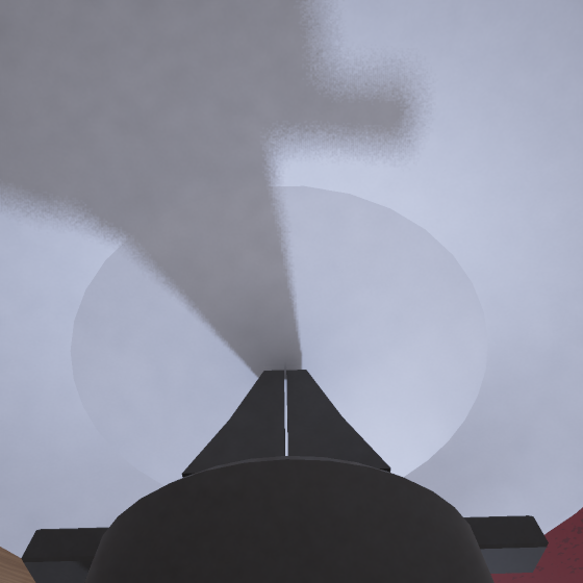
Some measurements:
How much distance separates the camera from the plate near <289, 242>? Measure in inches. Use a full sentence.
The image puts the plate near <289, 242> at a depth of 3.9 inches.
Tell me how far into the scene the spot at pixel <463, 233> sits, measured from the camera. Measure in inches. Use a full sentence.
The distance between the camera and the spot at pixel <463, 233> comes out to 3.9 inches.
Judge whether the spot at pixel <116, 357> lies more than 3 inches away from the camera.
yes
